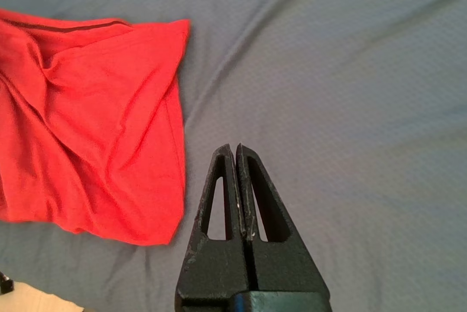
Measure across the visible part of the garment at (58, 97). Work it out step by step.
Actual size ≈ 29.0 cm
Opposite edges: (47, 221), (65, 20)
Apparent size = √((65 − 47)² + (221 − 20)²) = 202 px
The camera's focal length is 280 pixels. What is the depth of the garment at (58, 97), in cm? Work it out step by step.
Depth = focal length × actual size ÷ apparent size = 280 × 29.0 ÷ 202 = 40.2 cm
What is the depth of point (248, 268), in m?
0.08
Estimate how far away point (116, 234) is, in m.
0.34
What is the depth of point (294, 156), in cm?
29.3
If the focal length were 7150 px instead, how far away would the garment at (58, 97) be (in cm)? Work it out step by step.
Depth = focal length × actual size ÷ apparent size = 7150 × 29.0 ÷ 202 = 1026.5 cm
